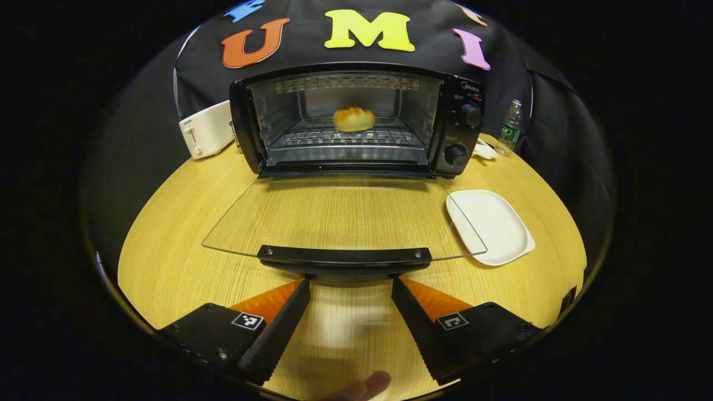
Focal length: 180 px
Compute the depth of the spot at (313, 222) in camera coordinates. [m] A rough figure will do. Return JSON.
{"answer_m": 0.21}
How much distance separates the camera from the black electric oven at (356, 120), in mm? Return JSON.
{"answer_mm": 261}
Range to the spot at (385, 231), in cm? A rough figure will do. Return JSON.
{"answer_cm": 20}
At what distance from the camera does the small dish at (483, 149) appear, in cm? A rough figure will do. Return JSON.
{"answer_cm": 33}
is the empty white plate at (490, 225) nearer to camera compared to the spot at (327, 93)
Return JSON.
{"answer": true}
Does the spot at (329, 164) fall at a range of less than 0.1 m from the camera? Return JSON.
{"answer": false}
